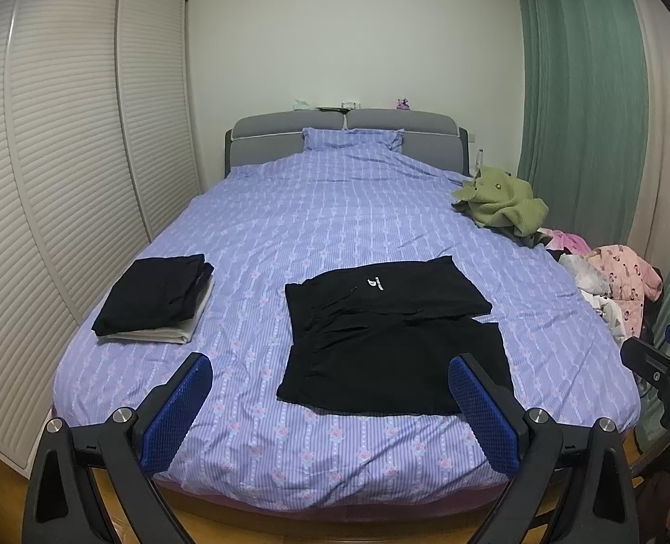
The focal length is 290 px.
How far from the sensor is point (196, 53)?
1.774 m

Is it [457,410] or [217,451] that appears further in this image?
[457,410]

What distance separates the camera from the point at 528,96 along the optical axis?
1631 millimetres

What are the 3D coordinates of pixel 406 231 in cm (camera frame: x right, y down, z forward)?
(26.5, -15.0, 103.1)

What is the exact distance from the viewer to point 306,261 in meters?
0.871

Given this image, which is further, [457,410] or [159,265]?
[159,265]

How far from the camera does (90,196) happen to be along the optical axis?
3.755ft

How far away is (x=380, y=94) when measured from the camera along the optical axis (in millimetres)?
2006

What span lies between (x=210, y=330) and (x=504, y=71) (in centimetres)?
280.1

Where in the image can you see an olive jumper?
[503,200]

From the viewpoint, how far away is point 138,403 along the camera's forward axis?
1.567 feet

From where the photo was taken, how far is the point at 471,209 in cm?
115.5

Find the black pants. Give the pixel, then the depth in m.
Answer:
[390, 335], 0.619 m

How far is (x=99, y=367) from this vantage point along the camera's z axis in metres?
0.531

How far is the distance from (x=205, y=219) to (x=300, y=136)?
1114mm

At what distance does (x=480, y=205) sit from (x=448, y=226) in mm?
206

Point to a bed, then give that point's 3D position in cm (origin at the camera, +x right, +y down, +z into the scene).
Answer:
(333, 218), at (-0.4, -21.2, 111.9)

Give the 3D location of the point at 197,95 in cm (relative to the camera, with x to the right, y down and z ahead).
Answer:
(-124.3, -161.8, 201.3)

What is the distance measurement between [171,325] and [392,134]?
72.89 inches

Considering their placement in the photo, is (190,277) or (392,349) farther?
(190,277)

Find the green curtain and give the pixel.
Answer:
(580, 97)
